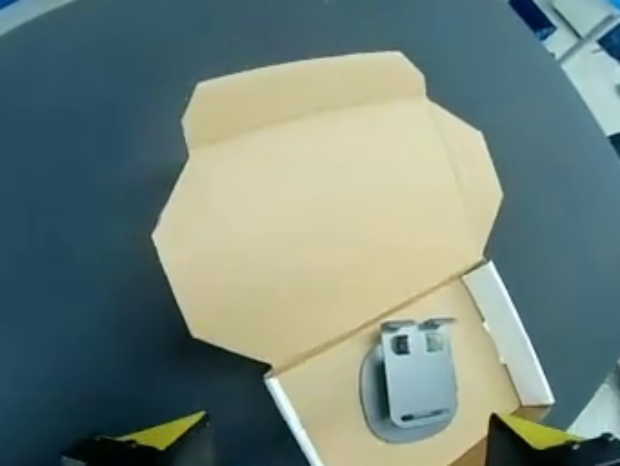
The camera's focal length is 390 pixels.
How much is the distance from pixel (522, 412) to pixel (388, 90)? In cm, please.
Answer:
30.0 cm.
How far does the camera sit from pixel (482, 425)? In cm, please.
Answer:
27.9 cm.
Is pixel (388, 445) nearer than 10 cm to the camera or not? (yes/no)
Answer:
No.
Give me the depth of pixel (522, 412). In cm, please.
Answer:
27.9 cm.
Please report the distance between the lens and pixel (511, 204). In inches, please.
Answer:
14.8 in.
